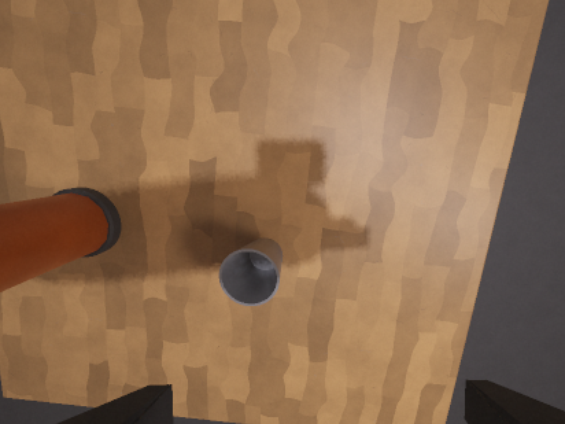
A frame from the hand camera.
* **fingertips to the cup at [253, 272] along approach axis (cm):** 36.0
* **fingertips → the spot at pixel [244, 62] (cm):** 42.3
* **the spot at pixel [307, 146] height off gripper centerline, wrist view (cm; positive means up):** 15.7
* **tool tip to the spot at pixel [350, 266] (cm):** 37.6
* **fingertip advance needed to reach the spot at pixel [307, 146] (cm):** 34.5
